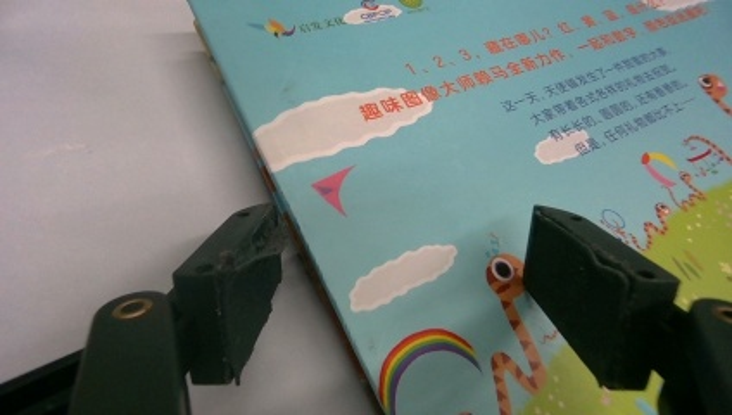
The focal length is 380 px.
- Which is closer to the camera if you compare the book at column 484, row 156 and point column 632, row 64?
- The book at column 484, row 156
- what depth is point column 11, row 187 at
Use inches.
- 3.8 in
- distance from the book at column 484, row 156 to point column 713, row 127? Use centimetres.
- 10.8 cm
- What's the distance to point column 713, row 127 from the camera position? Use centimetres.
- 14.4 cm
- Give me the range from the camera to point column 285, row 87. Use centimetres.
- 10.5 cm
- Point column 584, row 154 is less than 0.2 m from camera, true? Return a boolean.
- True
